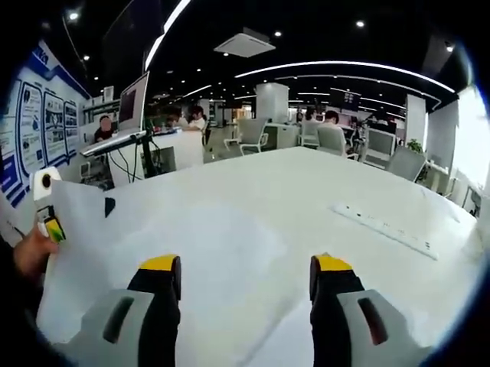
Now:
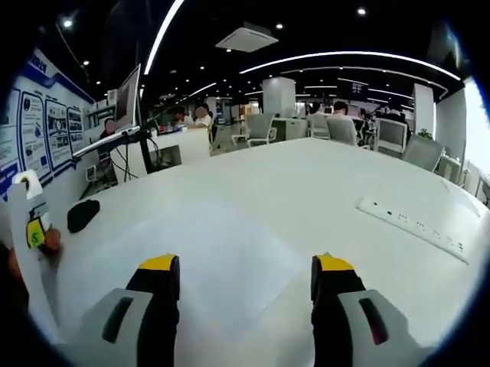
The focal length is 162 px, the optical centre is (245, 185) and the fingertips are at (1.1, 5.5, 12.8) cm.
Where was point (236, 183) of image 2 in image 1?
[238, 187]
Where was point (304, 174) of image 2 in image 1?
[293, 181]
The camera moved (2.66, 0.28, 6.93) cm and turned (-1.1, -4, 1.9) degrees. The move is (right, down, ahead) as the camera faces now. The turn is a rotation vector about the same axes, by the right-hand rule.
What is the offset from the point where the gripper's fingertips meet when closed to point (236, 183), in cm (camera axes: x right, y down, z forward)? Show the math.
In image 1: (238, 187)
Lens distortion: small
Corrected for the turn = (238, 187) rotated by (1.1, 4, -1.9) degrees = (249, 184)
Shift in x = 249 - 236 = 13 px
Pixels from centre = 249 - 245 = 4 px
Depth = (focal length * move right - pixels from centre * move ahead) / shift = (162 * 2.66 - 4 * 6.93) / 13 = (430.92 - 27.72) / 13 = 403.2 / 13 = 31.0 cm
Right of the camera = (x - centre x) * depth / focal length = (236 - 245) * 31.0 / 162 = -1.7 cm
Down from the camera = (y - centre y) * depth / focal length = (183 - 185) * 31.0 / 162 = -0.4 cm
From the fingertips = (right, down, depth) - fingertips = (-1.7, -0.4, 31.0) - (1.1, 5.5, 12.8) = (-2.8, -5.9, 18.2) cm
Between the fingers? no
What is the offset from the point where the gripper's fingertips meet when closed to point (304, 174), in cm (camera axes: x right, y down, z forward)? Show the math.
In image 1: (293, 181)
Lens distortion: small
Corrected for the turn = (293, 181) rotated by (1.1, 4, -1.9) degrees = (305, 176)
Shift in y = 176 - 174 = 2 px, too small to triangulate
Estimated depth: about 34.7 cm
Right of the camera: about 13.3 cm
Down from the camera: about -2.4 cm
From the fingertips = (right, down, depth) - fingertips = (13.3, -2.4, 34.7) - (1.1, 5.5, 12.8) = (12.2, -7.9, 21.9) cm
Between the fingers? no
